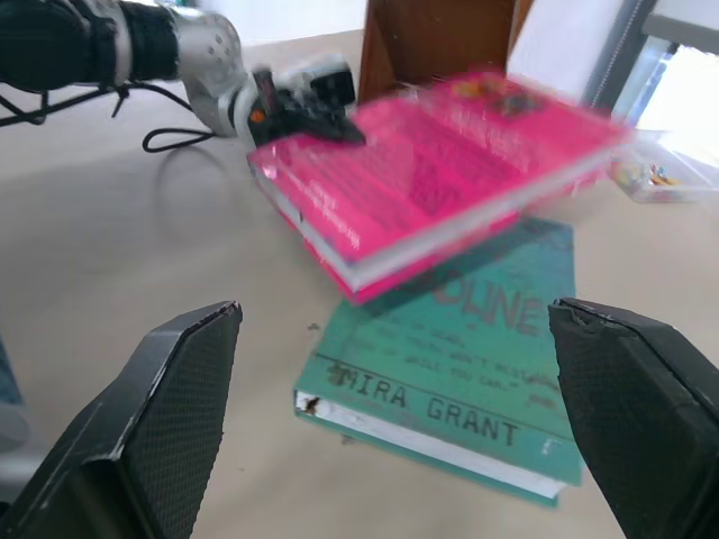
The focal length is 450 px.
- Q: distance between the teal book at (471, 372) and the spot at (375, 376) (centimeters)?
- about 6.0cm
- what depth is the spot at (169, 492) at
Give it in centimeters.
- about 6.4cm
- Nearer to camera: the teal book at (471, 372), or the spot at (701, 180)?
- the teal book at (471, 372)
- Quick one: the spot at (661, 160) nearer the lens than the spot at (303, 356)?
- no
- Which is farther away in this picture, the spot at (375, 376) or the spot at (309, 325)?
- the spot at (309, 325)
- So is the spot at (176, 62) further from the camera than 20cm, would you say?
- yes
- dist the spot at (661, 160) to the spot at (701, 180) (centimeters)?
- about 4.9cm
